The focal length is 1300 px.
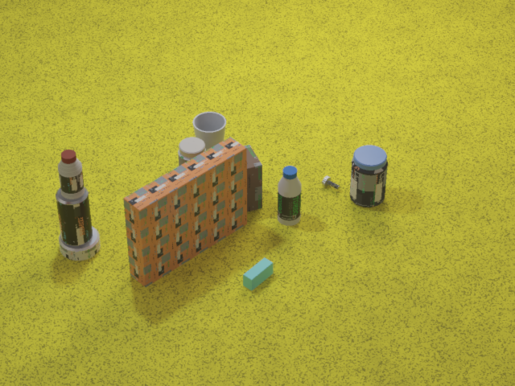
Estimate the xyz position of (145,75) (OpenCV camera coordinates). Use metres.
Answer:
(-0.277, -0.289, 3.201)

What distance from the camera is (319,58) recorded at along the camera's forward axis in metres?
3.259

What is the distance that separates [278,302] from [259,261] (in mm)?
99

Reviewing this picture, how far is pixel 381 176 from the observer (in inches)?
109.39

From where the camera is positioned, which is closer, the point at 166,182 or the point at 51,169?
the point at 166,182

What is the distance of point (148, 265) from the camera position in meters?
2.618

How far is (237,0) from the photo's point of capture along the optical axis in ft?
11.348

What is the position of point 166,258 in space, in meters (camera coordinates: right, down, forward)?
(-0.187, 0.134, 2.648)

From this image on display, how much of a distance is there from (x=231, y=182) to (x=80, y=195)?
310 millimetres

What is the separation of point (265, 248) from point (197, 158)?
25.8 cm

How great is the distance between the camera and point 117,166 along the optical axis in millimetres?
2938

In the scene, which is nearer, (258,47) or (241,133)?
(241,133)

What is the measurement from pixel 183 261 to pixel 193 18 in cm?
92.2

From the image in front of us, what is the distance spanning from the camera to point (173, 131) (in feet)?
9.958

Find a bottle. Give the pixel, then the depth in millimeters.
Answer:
(289,197), 2737 millimeters

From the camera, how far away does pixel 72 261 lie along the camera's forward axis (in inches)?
106.53

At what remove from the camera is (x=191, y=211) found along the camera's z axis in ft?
8.626

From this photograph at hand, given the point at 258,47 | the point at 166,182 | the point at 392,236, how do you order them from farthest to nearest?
the point at 258,47 → the point at 392,236 → the point at 166,182
